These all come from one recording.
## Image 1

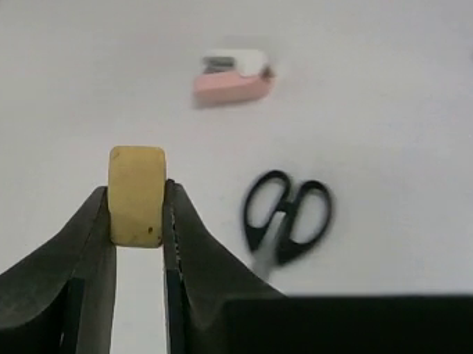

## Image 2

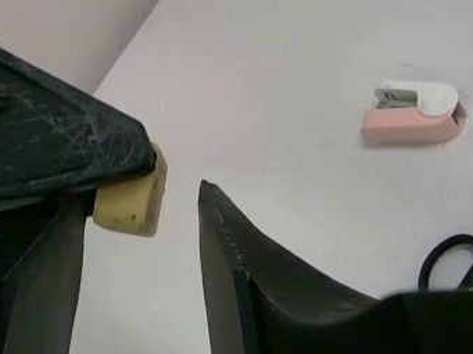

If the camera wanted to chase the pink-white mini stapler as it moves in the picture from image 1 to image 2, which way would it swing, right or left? right
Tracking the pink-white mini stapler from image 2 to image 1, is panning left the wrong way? no
